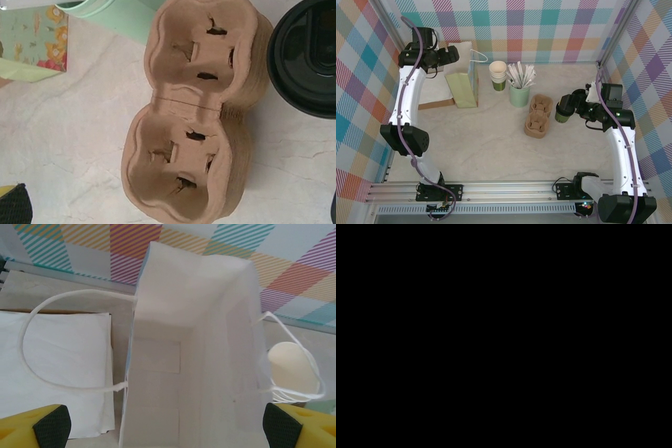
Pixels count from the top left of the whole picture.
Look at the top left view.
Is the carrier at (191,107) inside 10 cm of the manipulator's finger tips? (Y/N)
N
